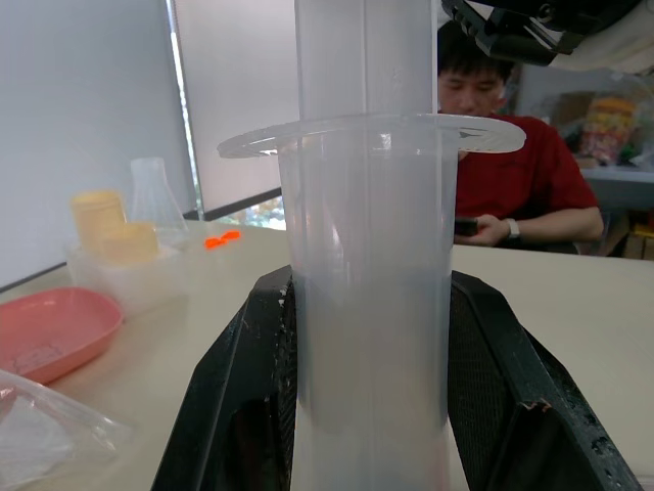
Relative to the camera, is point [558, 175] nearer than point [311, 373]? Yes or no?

no

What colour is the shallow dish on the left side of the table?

Pink

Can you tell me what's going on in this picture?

A black gripper is holding a translucent plastic cylinder with a wide flange above a pale table, while a person sits in the background.

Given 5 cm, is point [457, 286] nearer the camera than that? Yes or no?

no

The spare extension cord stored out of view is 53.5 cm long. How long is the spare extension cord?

53.5 cm

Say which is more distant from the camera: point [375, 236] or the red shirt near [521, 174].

the red shirt near [521, 174]

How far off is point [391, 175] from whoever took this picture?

7.3 cm

